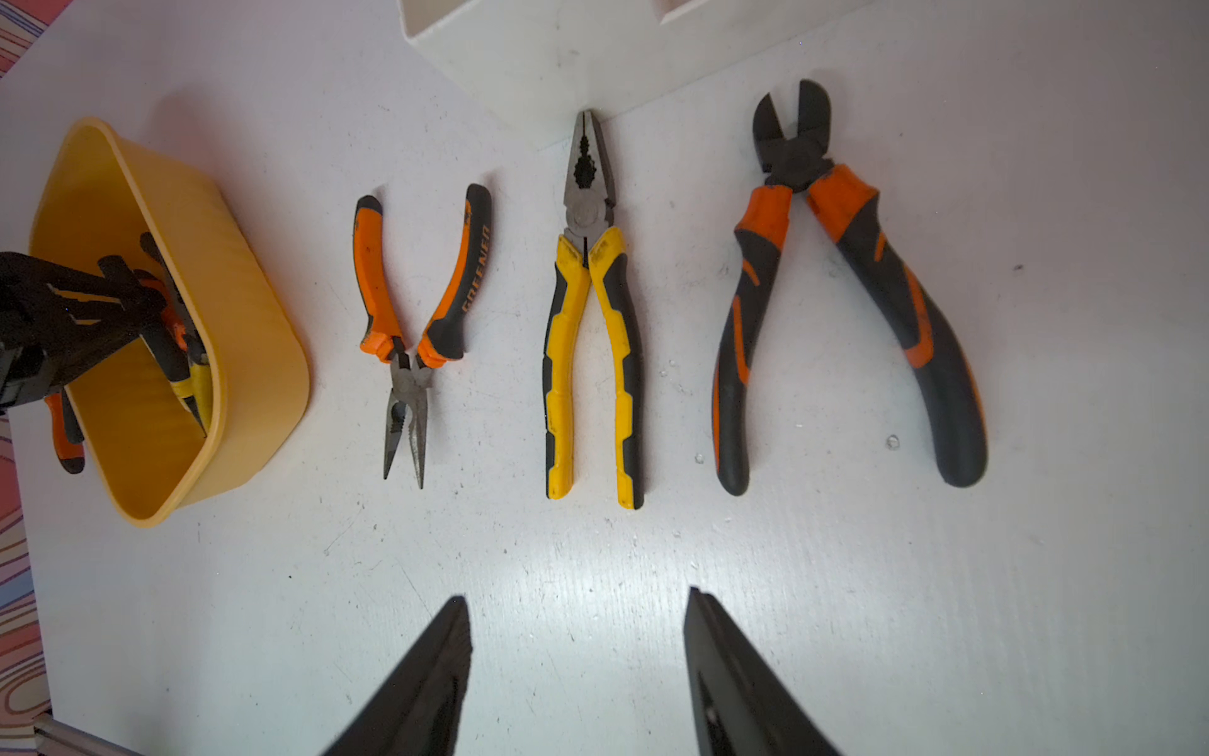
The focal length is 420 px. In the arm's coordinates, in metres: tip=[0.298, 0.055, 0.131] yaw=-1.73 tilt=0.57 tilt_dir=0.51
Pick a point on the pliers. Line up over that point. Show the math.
Pliers: pixel (795, 164)
Where the gripper would land: (685, 481)
Gap right in the image ≈ 0.047 m
Gap up in the image ≈ 0.131 m
Image right, in the arm's axes = (cos(yaw), sin(yaw)) = (cos(-1.73), sin(-1.73)) = (-0.159, -0.987)
Image up, in the arm's axes = (-sin(yaw), cos(yaw)) = (0.987, -0.159)
Move = gap right × image right + gap up × image up = 0.047 × (-0.159, -0.987) + 0.131 × (0.987, -0.159) = (0.122, -0.067) m
New position = tip + move = (0.298, 0.055) + (0.122, -0.067) = (0.420, -0.012) m
Distance to move = √(0.122² + (-0.067)²) = 0.139 m
Lined up before the move (within 0.02 m)? 0.139 ≥ 0.02, so no
